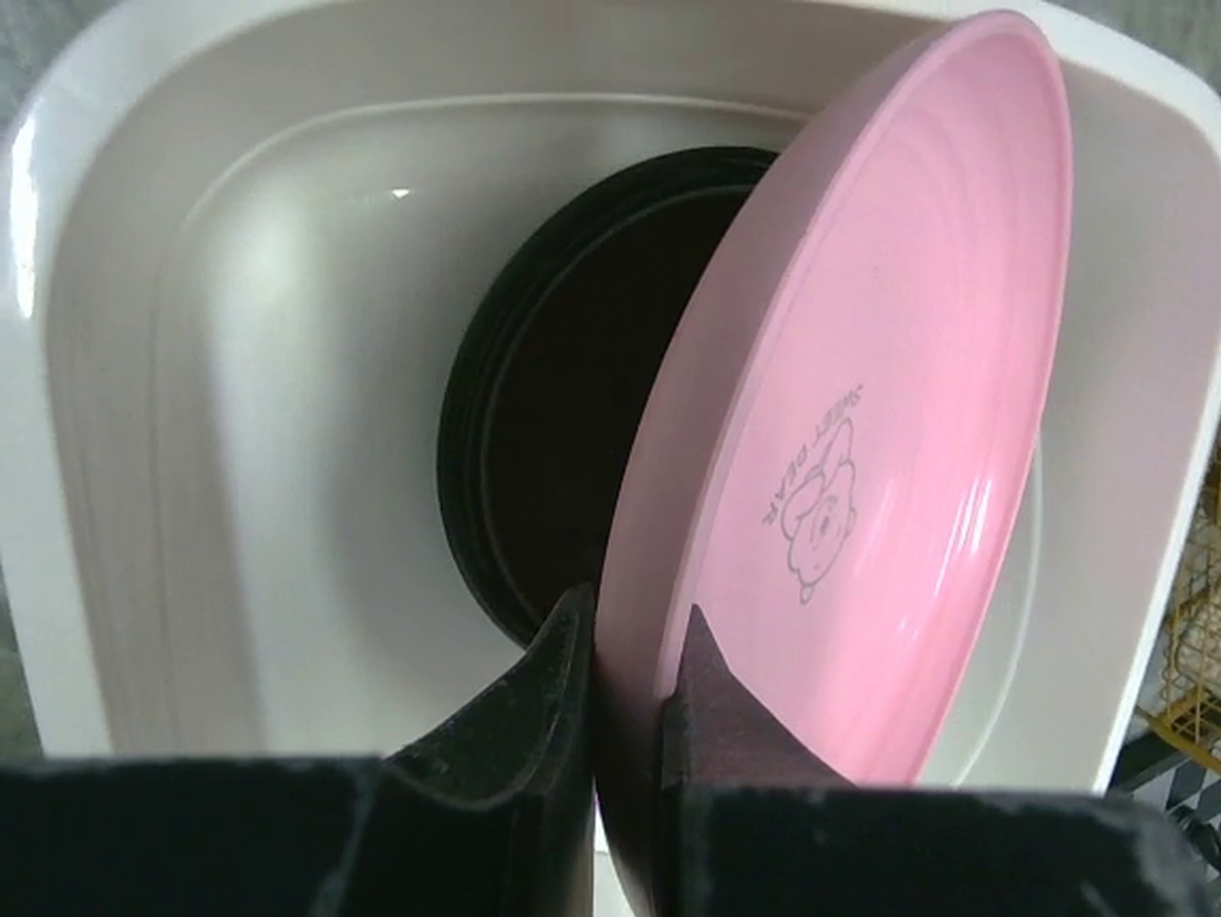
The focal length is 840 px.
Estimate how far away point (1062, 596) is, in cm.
27.8
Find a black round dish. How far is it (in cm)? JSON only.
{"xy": [575, 324], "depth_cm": 20.1}
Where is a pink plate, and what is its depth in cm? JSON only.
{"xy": [830, 462], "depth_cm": 18.4}
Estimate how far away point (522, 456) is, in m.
0.206
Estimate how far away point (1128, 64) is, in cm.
17.1
